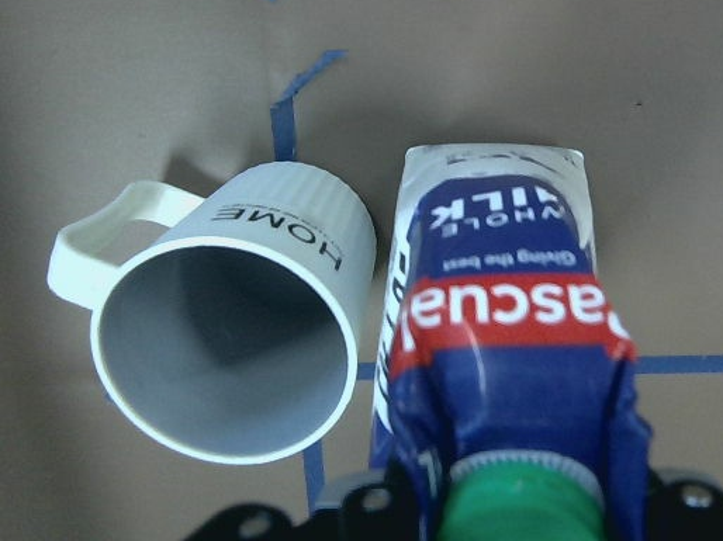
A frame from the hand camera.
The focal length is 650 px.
<question>Could you work out how far sideways the hand needs to shift to line up with the cup seen at (227, 329), in centimetres? Format: JSON Positive means left.</question>
<answer>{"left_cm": 10.7}</answer>
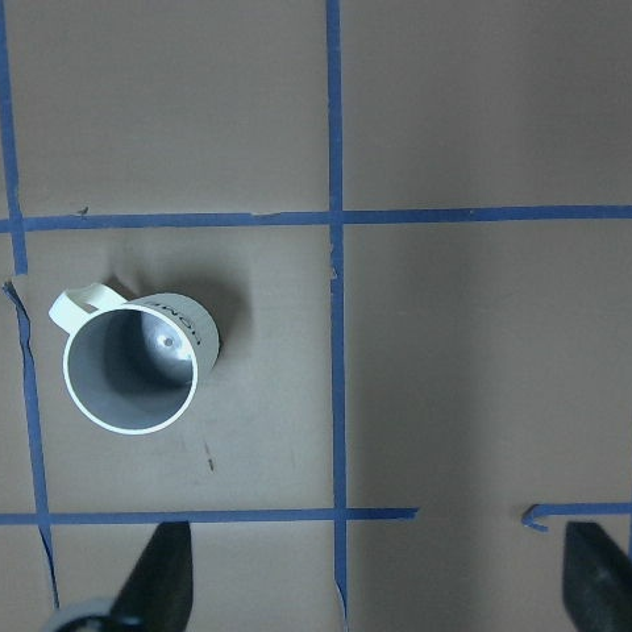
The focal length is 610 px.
<question>Could you work out how far sideways the hand needs to shift to line up with the cup seen at (136, 358), in centimetres? Format: JSON Use signs: + is left.</question>
<answer>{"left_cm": 16.1}</answer>
